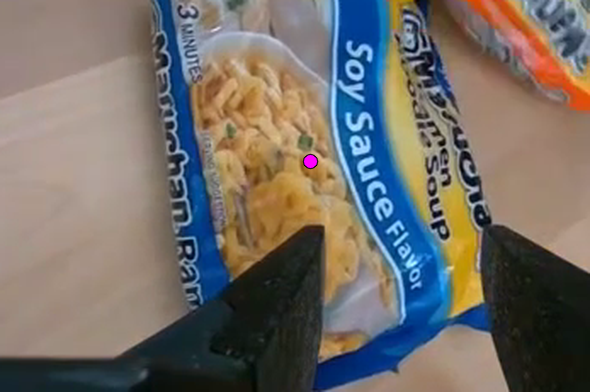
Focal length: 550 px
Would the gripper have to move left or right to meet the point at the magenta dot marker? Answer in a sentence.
To line up with the point at the magenta dot marker, the gripper must shift left.
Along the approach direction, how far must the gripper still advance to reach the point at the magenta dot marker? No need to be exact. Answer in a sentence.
Moving straight along its axis, the tool tip reaches the level of the point at the magenta dot marker after 0.05 meters.
